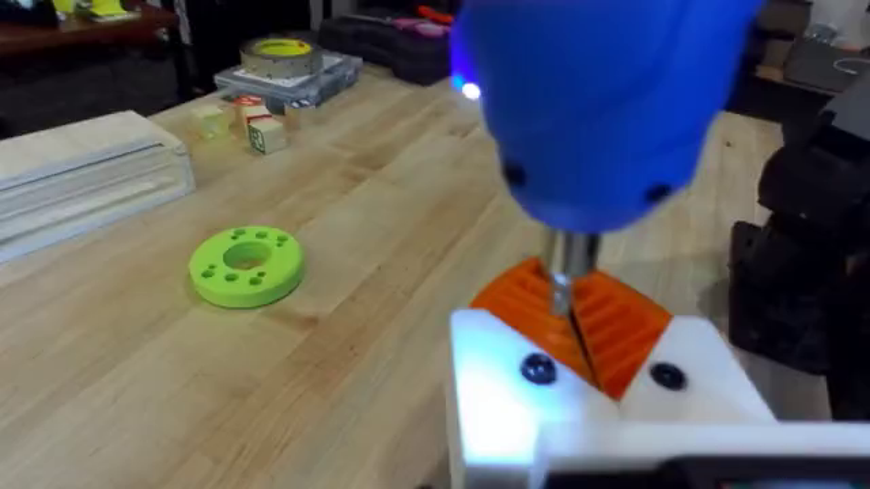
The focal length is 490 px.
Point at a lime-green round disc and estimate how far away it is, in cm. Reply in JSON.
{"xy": [246, 270], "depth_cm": 39.1}
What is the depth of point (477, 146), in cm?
64.9
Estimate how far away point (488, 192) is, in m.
0.556
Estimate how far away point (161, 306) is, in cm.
38.0
